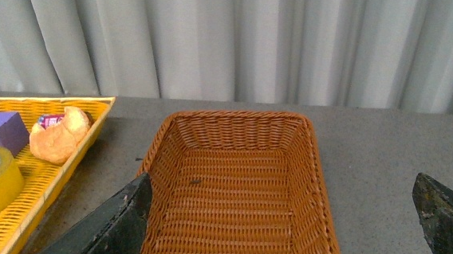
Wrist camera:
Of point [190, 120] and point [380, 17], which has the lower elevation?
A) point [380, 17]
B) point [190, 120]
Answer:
B
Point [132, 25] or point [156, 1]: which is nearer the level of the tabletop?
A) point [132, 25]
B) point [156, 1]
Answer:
A
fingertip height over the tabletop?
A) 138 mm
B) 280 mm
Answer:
B
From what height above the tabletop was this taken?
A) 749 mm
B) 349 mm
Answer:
B
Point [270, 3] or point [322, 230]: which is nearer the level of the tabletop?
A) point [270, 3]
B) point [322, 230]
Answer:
B
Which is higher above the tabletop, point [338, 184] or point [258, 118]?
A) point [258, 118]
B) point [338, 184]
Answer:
A
